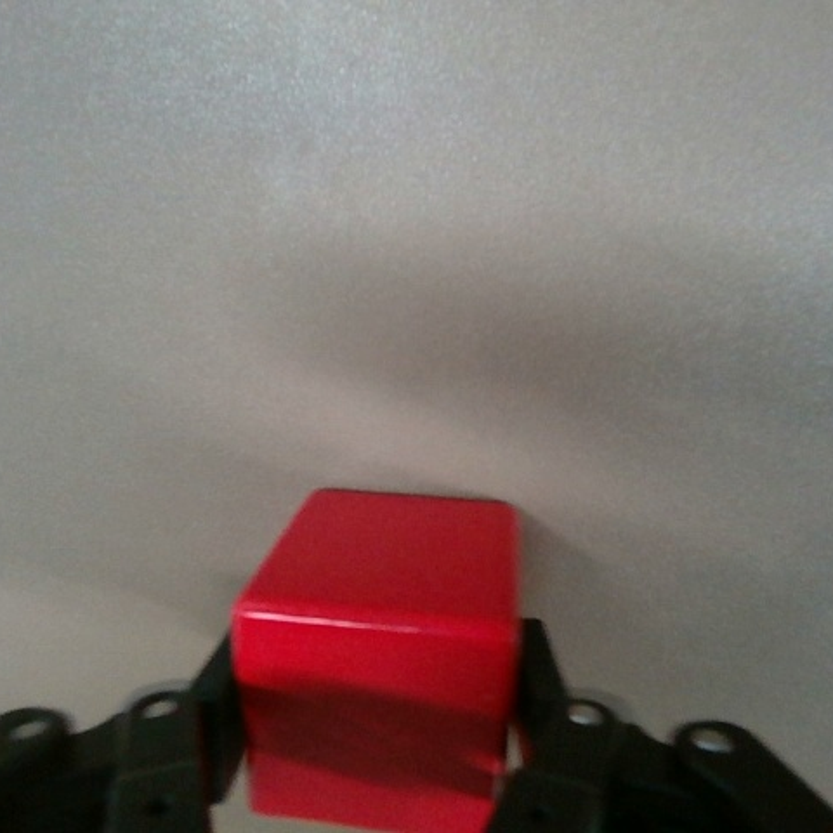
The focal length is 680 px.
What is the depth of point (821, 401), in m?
0.14
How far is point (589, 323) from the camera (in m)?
0.14
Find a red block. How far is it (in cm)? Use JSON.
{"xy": [377, 616], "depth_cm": 11.7}
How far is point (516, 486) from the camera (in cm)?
15.5
